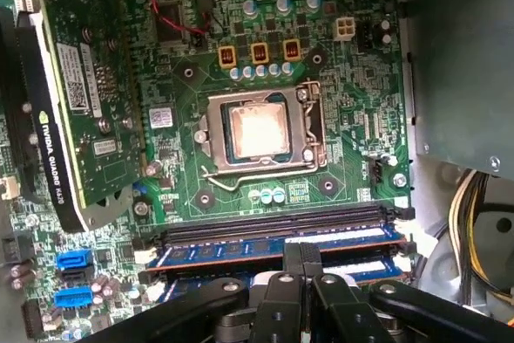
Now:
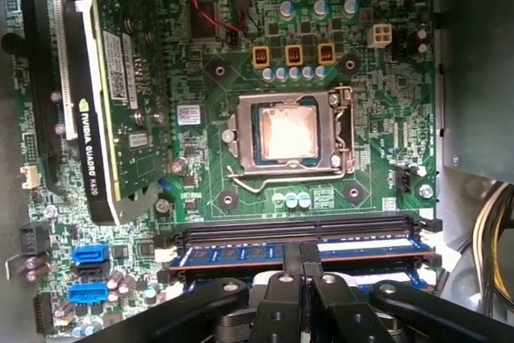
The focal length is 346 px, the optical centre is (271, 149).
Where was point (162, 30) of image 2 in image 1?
[128, 35]
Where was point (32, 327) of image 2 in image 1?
[22, 333]
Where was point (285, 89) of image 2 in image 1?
[253, 87]
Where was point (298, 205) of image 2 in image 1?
[273, 201]
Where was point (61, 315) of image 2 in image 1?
[49, 320]
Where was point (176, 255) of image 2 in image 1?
[155, 256]
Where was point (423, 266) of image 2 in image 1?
[399, 254]
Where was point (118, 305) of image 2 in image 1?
[104, 308]
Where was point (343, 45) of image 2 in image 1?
[309, 40]
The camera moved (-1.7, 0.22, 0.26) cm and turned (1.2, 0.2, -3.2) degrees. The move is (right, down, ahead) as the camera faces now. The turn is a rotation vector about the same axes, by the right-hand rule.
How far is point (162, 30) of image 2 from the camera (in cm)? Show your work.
Match in image 1: (128, 35)
Lens distortion: small
Corrected for the turn = (128, 35) rotated by (-1.2, -0.2, 3.2) degrees = (134, 35)
Parallax in x = 134 - 162 = -28 px
Pixels from centre = 134 - 271 = -137 px
Depth = (focal length * move right - pixels from centre * move ahead) / parallax = (346 * (-1.7) - (-137) * 0.26) / (-28) = (-588.2 - (-35.62)) / (-28) = -552.58 / (-28) = 19.7 cm
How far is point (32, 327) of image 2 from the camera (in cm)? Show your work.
Match in image 1: (22, 333)
Lens distortion: small
Corrected for the turn = (22, 333) rotated by (-1.2, -0.2, 3.2) degrees = (7, 328)
Parallax in x = 7 - 32 = -25 px
Pixels from centre = 7 - 271 = -264 px
Depth = (focal length * move right - pixels from centre * move ahead) / parallax = (346 * (-1.7) - (-264) * 0.26) / (-25) = (-588.2 - (-68.64)) / (-25) = -519.56 / (-25) = 20.8 cm
